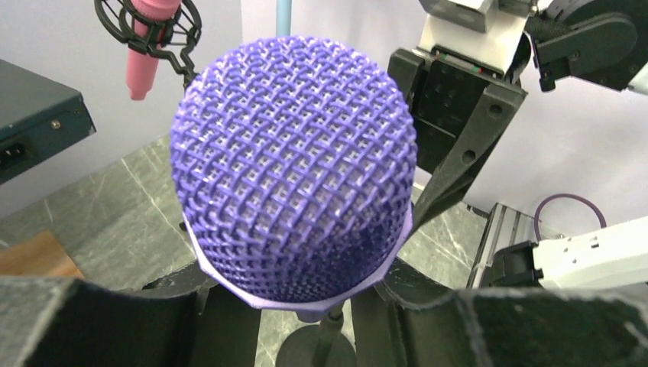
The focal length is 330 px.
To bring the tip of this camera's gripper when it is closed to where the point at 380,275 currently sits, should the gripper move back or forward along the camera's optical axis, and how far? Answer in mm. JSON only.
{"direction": "back", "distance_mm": 65}

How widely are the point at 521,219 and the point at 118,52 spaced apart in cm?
85.3

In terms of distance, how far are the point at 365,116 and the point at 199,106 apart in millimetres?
38

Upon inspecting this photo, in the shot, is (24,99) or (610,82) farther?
(24,99)

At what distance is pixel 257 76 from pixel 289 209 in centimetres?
3.3

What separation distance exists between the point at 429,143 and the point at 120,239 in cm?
52.6

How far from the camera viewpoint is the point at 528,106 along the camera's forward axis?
1.920 feet

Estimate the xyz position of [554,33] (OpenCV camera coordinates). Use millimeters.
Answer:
(164, -108, 231)

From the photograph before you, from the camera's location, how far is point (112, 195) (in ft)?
2.01

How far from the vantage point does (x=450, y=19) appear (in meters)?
0.20

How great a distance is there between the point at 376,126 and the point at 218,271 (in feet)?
0.16

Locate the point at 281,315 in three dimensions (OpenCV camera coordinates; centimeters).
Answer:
(-1.1, 3.3, 8.3)

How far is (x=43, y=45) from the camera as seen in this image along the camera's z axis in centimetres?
48.8

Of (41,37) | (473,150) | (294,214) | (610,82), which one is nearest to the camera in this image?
(294,214)

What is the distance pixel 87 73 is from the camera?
558 mm

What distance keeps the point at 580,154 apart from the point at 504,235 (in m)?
0.20

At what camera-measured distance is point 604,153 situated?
1.851 ft

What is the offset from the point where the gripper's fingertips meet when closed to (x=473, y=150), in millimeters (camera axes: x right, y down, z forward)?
(101, -40, 59)

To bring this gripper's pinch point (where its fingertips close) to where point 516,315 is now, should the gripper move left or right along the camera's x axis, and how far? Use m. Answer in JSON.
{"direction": "right", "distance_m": 0.025}

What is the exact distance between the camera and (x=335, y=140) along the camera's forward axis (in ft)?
0.23

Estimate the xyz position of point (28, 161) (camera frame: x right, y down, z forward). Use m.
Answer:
(-0.242, -0.020, 0.268)

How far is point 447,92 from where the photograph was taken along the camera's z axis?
22.1 centimetres

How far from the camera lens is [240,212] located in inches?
2.67

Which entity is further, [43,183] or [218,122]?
[43,183]

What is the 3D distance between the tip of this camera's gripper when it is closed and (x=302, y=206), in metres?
0.08

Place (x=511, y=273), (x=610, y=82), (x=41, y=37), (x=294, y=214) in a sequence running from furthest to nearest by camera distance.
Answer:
1. (x=41, y=37)
2. (x=511, y=273)
3. (x=610, y=82)
4. (x=294, y=214)

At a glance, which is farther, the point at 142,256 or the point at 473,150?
the point at 142,256
